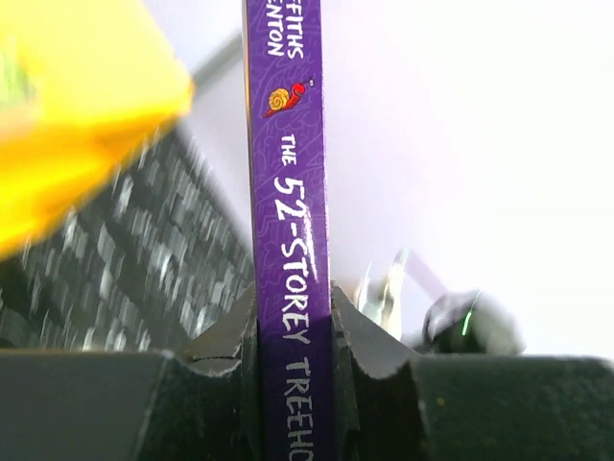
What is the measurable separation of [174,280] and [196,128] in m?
0.415

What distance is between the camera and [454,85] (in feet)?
2.323

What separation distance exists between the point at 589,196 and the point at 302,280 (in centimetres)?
78.6

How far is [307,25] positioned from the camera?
0.102 meters

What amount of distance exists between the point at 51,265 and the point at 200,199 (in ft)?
1.230

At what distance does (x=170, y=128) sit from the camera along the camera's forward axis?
2.946 ft

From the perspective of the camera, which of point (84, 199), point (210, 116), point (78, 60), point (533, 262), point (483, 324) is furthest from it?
point (210, 116)

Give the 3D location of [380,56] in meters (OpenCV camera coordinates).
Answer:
(0.142, -0.351, 0.735)

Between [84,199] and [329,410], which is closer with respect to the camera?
[329,410]

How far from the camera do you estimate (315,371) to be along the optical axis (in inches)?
4.06

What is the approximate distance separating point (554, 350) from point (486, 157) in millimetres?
434

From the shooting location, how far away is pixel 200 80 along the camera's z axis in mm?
883

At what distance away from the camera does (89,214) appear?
0.636 m

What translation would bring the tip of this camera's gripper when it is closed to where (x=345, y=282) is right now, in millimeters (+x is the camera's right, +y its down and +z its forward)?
(92, 98, 755)

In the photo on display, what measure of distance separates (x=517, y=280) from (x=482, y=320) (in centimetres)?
47.6

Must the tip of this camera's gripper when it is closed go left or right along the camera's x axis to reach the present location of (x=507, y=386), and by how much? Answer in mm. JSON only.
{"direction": "right", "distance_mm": 23}

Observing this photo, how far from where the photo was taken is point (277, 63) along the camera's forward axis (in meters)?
0.102

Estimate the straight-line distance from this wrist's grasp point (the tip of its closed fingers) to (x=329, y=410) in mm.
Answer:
56

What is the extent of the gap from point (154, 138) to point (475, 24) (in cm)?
69.0

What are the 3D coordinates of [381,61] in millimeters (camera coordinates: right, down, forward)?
(145, -341, 738)

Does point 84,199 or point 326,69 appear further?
point 326,69

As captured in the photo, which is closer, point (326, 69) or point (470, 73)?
point (470, 73)

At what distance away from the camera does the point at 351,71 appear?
76.3cm

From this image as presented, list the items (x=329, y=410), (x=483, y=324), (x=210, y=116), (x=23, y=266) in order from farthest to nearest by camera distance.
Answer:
(x=210, y=116)
(x=23, y=266)
(x=483, y=324)
(x=329, y=410)

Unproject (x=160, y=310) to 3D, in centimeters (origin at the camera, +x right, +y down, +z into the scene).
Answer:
(-26.7, 13.8, 67.2)

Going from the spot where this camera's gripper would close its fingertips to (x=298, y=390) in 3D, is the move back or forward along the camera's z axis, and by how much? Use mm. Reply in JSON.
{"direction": "back", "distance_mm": 46}

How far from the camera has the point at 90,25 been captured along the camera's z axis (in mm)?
332
